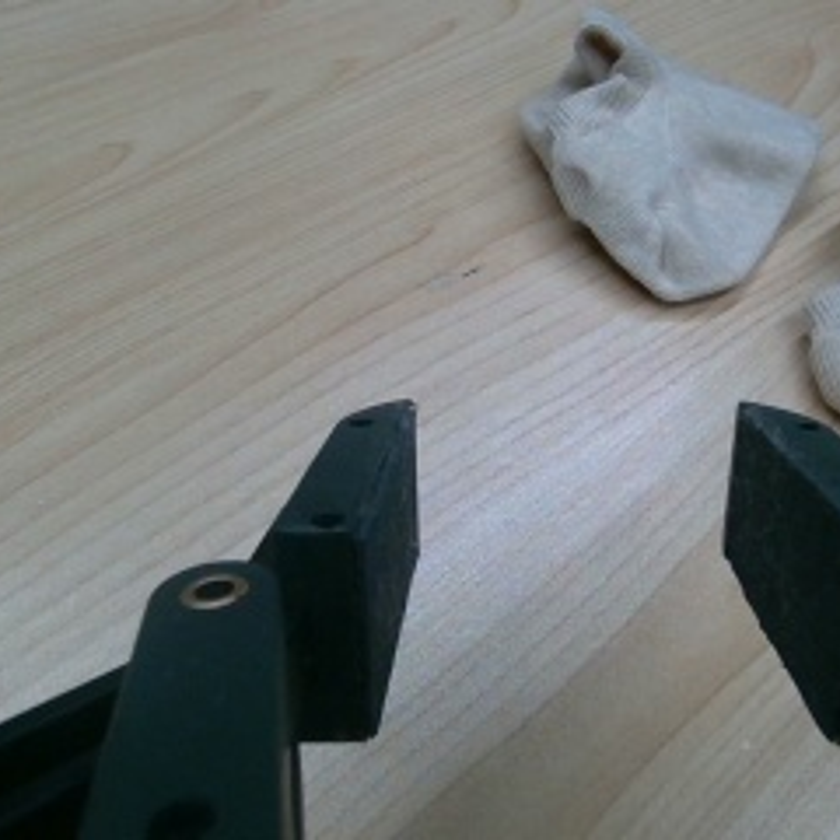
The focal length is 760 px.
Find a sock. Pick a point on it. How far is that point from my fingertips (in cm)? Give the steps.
Where the fingertips would meet: pixel (565, 471), depth ≈ 11.4 cm
Sock: pixel (677, 159), depth ≈ 21.9 cm
Ahead = object depth − fingertip depth = 21.9 − 11.4 = 10.5 cm
Right of the fingertips ≈ 4.1 cm
Down from the fingertips ≈ -8.3 cm
Distance = √(ahead² + right² + down²) = √(10.5² + 4.1² + (-8.3)²) = 14.0 cm
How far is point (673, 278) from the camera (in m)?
0.20
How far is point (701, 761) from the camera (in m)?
0.14
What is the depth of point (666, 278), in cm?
20.1
